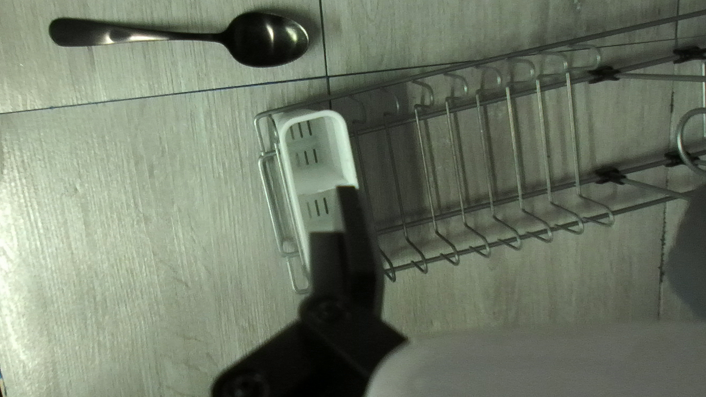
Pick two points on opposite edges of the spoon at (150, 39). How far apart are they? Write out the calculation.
Actual size ≈ 19.4 cm
Endpoints: (52, 39), (308, 39)
Apparent size = 308 − 52 = 256 px
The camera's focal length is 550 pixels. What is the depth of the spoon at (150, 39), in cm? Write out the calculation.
Distance = focal length × actual size ÷ apparent size = 550 × 19.4 ÷ 256 = 41.7 cm
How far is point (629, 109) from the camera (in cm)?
48.1
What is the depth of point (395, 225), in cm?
47.9
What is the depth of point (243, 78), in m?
0.44
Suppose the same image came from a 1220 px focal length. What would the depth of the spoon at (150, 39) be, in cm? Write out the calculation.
Distance = focal length × actual size ÷ apparent size = 1220 × 19.4 ÷ 256 = 92.5 cm
